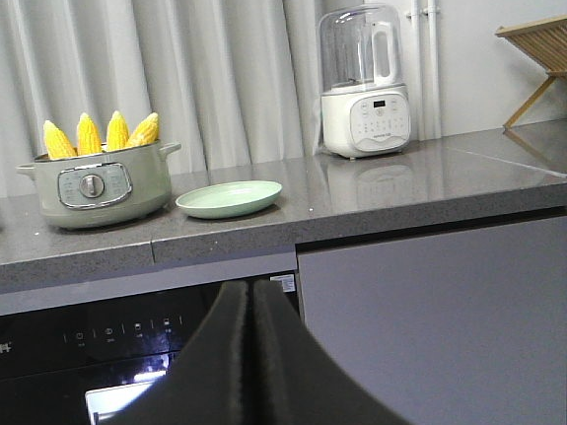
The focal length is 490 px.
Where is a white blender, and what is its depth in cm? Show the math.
Location: (362, 83)
Edge pixels: (351, 8), (368, 155)
Size in the image = sqrt((368 - 351)^2 + (155 - 8)^2) = 148 px
Real size ≈ 36.2 cm
Distance = focal length * real size / size in the image = 490 * 36.2 / 148 = 119.9 cm
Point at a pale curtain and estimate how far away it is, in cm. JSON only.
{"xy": [134, 53], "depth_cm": 130.0}
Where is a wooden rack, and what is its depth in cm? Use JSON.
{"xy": [537, 42], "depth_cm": 121.6}
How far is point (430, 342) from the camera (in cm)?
85.0
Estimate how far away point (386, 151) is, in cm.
120.1
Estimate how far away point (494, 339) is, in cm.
85.4
